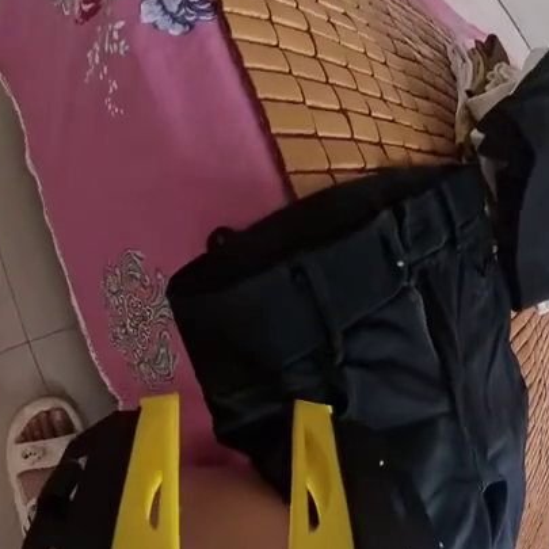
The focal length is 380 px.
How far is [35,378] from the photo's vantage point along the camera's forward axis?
57.6cm

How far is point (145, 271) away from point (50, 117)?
0.842ft

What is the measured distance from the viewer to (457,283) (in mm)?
330

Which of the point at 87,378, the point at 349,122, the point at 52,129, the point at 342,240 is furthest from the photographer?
the point at 87,378

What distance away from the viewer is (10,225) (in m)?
0.61

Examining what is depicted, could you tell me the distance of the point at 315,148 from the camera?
0.27m

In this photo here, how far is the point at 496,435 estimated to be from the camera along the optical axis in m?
0.34

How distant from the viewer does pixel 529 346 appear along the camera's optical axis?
59.3 cm

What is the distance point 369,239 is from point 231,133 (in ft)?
0.36

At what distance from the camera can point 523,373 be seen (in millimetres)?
553

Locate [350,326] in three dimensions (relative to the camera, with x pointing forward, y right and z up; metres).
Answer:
(0.228, 0.046, -0.030)

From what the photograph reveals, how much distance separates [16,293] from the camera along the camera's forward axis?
0.59m

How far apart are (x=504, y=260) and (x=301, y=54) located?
326 millimetres

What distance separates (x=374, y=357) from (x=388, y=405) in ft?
0.12

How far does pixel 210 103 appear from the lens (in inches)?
9.52

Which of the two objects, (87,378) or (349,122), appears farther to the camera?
(87,378)

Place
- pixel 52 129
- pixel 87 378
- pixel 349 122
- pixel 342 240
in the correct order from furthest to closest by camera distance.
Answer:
pixel 87 378 > pixel 52 129 > pixel 349 122 > pixel 342 240

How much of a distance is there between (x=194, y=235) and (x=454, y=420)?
250mm

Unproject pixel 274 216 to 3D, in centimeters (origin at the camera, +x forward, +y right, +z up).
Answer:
(23.3, 0.0, 3.5)

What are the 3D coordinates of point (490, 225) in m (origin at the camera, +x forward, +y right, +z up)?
(0.431, 0.256, 0.072)

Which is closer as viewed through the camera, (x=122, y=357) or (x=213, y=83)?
(x=213, y=83)

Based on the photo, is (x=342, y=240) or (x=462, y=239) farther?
(x=462, y=239)

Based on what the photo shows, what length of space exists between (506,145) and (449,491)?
33.9cm
